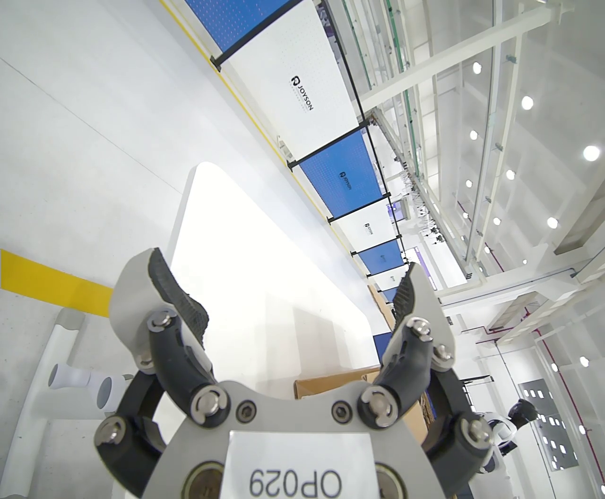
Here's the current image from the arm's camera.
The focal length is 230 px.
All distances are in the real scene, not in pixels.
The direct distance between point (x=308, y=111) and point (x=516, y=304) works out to 8.29 metres.
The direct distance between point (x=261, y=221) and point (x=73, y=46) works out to 1.31 metres.
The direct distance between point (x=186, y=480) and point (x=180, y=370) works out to 0.03 metres.
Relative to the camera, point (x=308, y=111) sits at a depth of 2.53 metres.
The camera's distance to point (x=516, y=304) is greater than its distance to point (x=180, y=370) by 6.39 metres.
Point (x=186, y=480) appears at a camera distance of 0.05 metres.
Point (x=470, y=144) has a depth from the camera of 4.82 metres.
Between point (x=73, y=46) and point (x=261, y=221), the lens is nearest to point (x=261, y=221).
